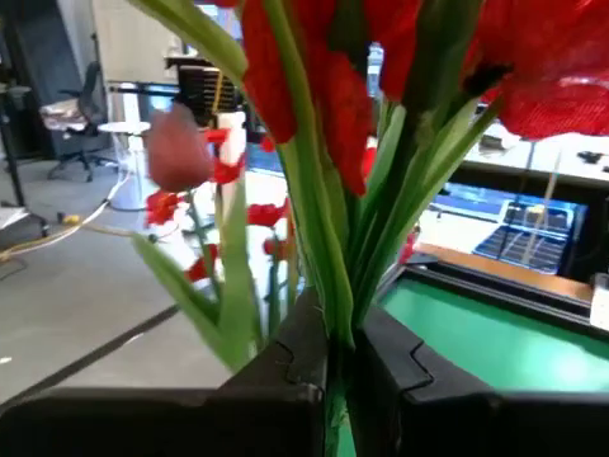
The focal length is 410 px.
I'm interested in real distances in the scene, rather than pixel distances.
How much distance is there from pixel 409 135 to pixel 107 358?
1928 millimetres

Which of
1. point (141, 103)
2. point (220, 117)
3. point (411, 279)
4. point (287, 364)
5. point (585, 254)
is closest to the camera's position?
point (287, 364)

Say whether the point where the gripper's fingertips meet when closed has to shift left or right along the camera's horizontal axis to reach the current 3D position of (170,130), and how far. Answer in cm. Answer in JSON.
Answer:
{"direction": "left", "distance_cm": 7.3}

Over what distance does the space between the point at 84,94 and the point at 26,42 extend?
56.8 centimetres

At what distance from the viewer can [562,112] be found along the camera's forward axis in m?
0.08

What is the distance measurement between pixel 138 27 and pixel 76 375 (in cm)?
300.1

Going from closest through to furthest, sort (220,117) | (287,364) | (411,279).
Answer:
(287,364) < (411,279) < (220,117)

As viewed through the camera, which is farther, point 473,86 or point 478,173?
point 478,173

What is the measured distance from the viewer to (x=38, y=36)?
135.02 inches

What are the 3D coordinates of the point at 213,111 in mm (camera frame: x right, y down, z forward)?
(-500, -646, 2261)

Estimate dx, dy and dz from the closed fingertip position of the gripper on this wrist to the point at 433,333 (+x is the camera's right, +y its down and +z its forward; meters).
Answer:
(0.170, 0.126, 0.462)

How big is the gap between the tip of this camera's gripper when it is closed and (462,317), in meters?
0.56

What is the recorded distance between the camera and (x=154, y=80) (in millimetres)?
3594

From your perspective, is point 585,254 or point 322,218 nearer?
point 322,218

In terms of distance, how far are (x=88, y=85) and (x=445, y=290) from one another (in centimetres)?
391.0

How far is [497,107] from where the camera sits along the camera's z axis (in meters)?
0.08

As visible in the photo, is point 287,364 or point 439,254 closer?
point 287,364

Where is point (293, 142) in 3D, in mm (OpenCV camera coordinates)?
(-2, -16, 75)

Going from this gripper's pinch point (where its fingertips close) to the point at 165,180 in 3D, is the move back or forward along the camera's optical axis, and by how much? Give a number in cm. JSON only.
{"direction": "forward", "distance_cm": 8.9}

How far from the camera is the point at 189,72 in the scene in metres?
2.31

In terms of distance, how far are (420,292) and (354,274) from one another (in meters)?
0.62

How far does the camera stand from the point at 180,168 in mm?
197

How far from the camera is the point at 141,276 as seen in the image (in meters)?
2.34

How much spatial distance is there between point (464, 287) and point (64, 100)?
13.130 feet

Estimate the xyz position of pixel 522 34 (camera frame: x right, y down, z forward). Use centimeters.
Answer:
(3.7, -3.3, 7.0)

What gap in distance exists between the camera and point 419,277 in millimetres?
701

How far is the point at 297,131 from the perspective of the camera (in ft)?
0.24
